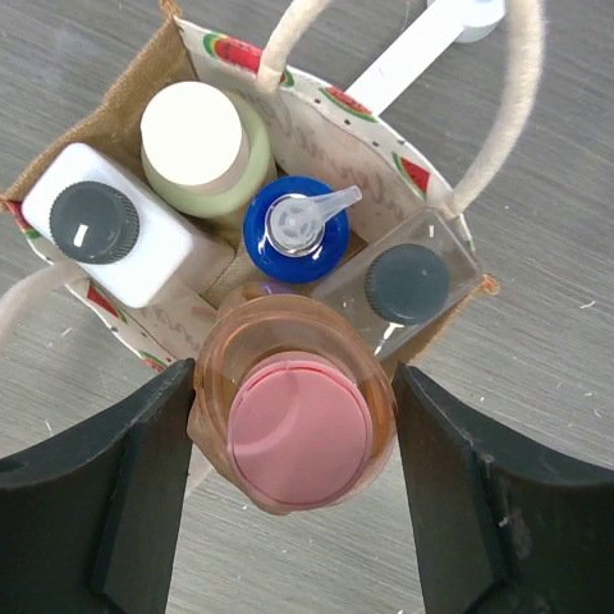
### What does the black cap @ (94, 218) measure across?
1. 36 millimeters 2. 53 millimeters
1.

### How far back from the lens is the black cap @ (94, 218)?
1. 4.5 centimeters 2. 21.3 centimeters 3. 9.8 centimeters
2.

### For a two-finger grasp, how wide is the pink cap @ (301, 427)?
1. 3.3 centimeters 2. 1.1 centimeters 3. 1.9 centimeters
1.

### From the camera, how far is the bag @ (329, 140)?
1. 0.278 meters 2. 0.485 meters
1.

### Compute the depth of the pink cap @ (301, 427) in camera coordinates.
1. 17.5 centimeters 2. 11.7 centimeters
2.

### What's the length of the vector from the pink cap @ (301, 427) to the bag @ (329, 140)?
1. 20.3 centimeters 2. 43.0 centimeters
1.

